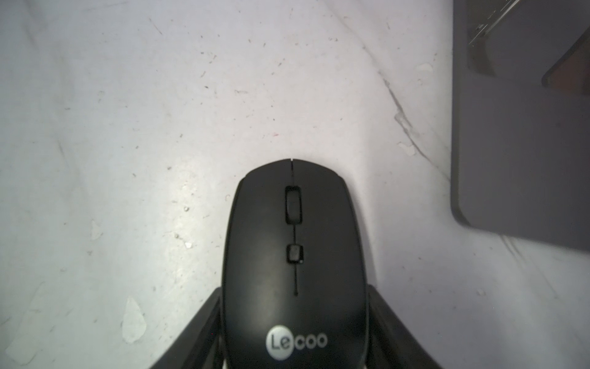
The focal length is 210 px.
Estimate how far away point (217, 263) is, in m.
0.104
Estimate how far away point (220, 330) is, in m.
0.082
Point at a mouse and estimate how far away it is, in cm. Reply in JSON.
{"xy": [296, 300], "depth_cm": 7.5}
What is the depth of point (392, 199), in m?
0.114
